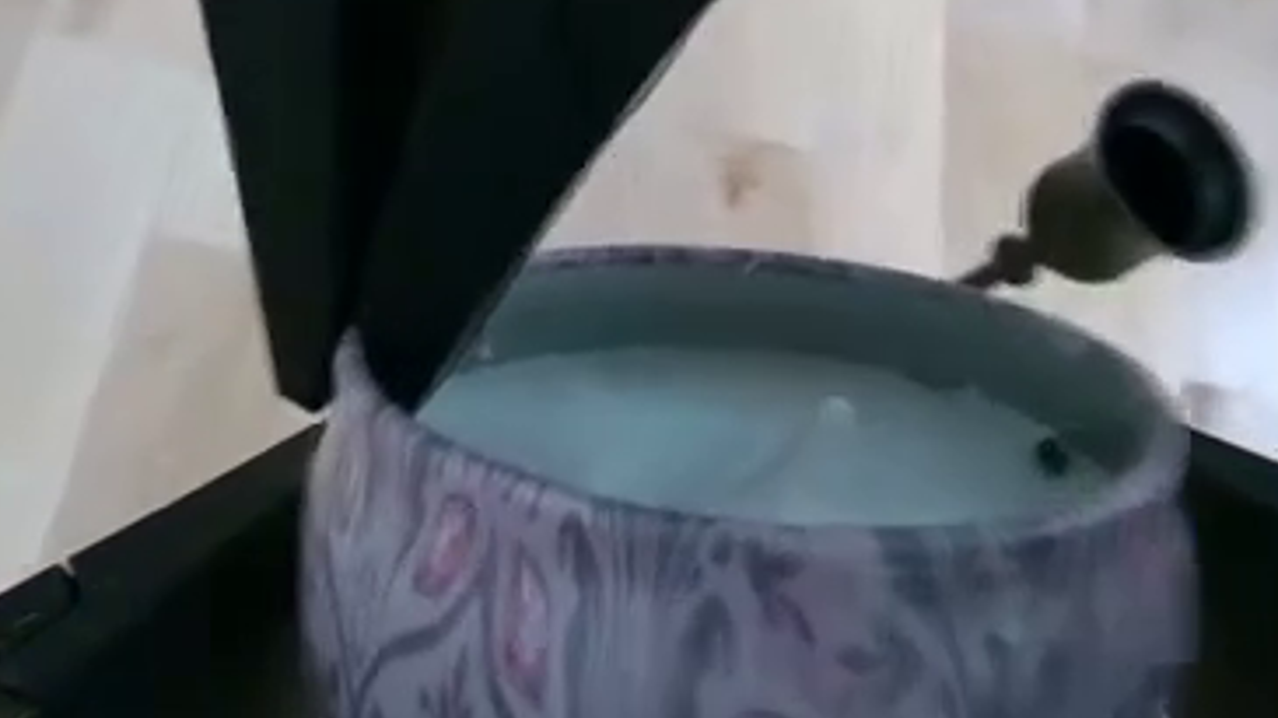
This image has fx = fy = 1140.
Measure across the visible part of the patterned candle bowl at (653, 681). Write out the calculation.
True size ~ 6.1 cm
Edges: (302, 560), (1188, 560)
Apparent size = 1188 - 302 = 886 px
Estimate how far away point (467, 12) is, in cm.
6.2
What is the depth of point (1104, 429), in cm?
10.2
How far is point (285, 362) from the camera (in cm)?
8.2
